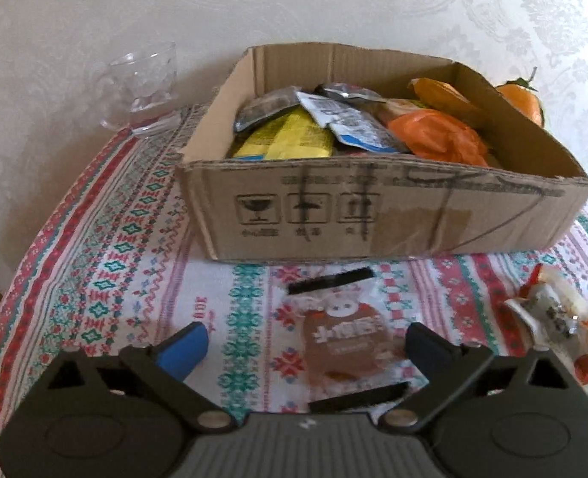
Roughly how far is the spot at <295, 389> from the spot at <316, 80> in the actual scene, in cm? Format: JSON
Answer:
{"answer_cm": 32.1}
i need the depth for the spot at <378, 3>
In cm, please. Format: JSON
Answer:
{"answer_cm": 28.4}
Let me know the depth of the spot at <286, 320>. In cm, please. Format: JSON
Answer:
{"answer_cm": 16.1}
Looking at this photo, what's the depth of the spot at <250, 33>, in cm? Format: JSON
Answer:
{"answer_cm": 31.4}
